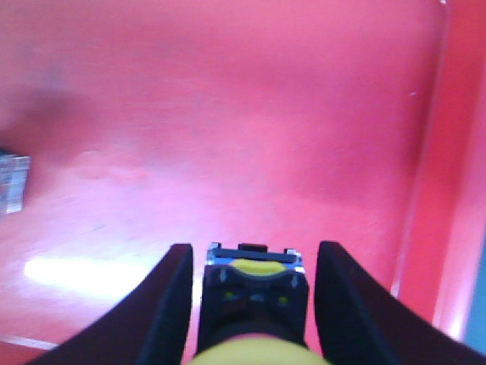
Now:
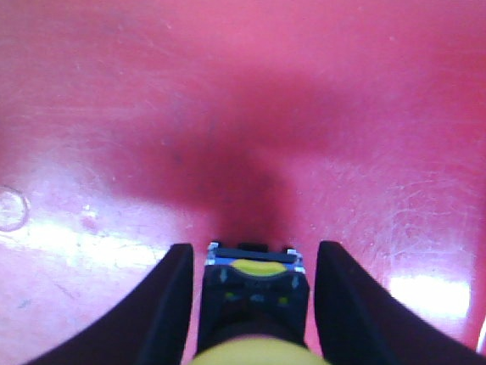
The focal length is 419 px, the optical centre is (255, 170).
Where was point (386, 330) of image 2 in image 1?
on the gripper
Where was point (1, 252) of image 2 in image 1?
[87, 193]
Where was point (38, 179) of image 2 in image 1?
[112, 146]
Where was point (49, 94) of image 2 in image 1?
[122, 94]
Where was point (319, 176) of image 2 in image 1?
[286, 145]
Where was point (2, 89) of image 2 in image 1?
[95, 92]
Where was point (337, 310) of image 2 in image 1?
on the gripper
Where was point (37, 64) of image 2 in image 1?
[116, 77]
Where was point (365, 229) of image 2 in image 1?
[318, 181]
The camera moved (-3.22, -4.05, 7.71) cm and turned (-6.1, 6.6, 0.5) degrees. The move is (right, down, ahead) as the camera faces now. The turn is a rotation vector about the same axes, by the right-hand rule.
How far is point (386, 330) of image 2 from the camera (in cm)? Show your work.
In image 1: it moves with the camera, so can't triangulate
Estimated depth ≈ 7.6 cm
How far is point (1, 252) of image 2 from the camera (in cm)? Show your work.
In image 1: (87, 193)
Lens distortion: small
Corrected for the turn = (87, 193) rotated by (6.1, -6.6, -0.5) degrees = (28, 150)
Parallax in y = 150 - 252 = -102 px
Pixels from centre = 150 - 170 = -20 px
Depth = (focal length * move down - pixels from centre * move ahead) / parallax = (419 * (-4.05) - (-20) * 7.71) / (-102) = (-1696.95 - (-154.2)) / (-102) = -1542.75 / (-102) = 15.1 cm
